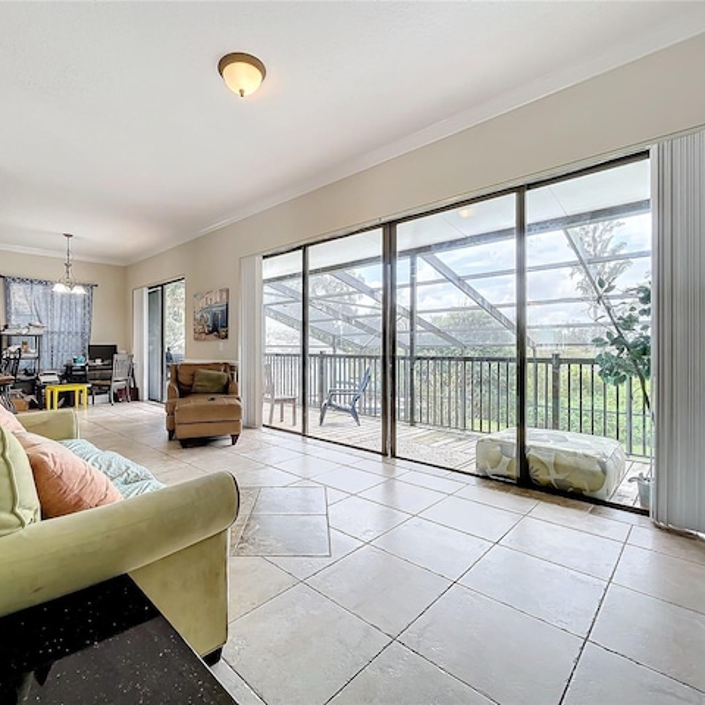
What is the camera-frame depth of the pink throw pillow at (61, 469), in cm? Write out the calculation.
Edges: (25, 431), (54, 518)
True size across the view ≈ 29.2 cm
Size in pixels = √((54 - 25)² + (518 - 431)²) = 92 px
Focal length ≈ 400 px
Depth = focal length · true size / size in pixels = 400 · 29.2 / 92 = 127.0 cm
